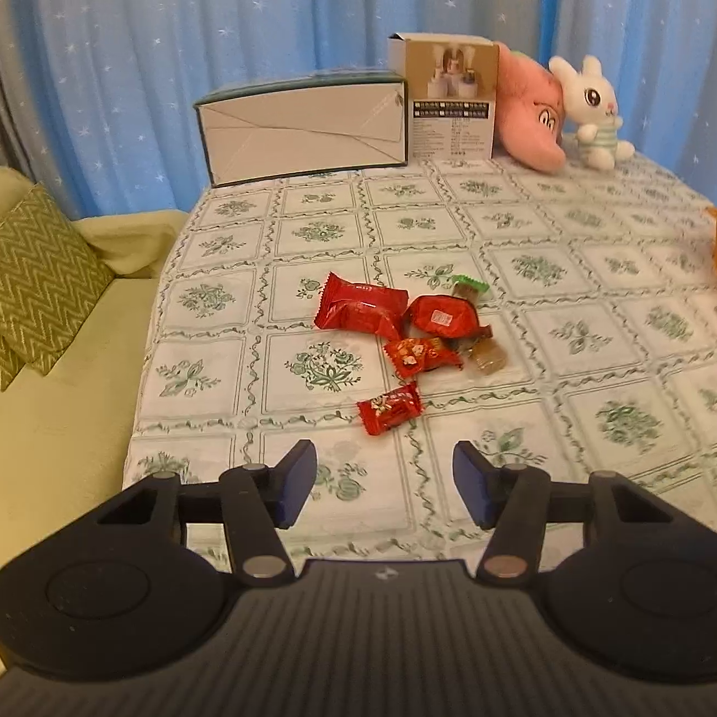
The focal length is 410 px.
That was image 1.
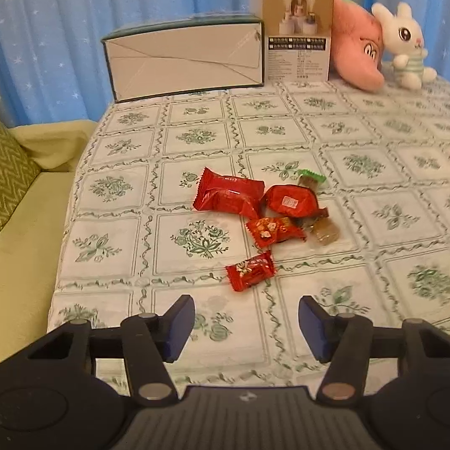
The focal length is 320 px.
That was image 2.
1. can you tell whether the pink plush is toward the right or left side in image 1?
Right
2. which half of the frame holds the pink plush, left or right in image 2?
Right
